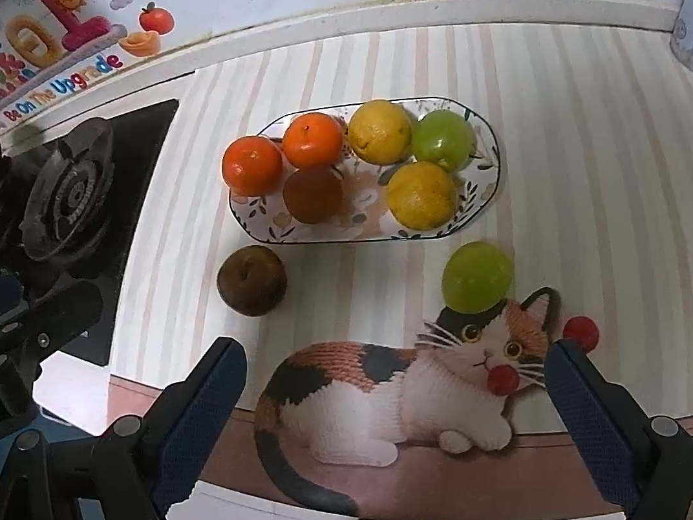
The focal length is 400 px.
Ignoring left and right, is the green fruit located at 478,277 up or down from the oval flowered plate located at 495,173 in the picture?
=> down
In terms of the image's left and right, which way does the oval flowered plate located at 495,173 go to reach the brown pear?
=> left
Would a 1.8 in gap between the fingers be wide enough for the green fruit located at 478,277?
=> no
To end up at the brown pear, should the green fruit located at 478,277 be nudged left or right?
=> left
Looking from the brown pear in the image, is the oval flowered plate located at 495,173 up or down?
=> up
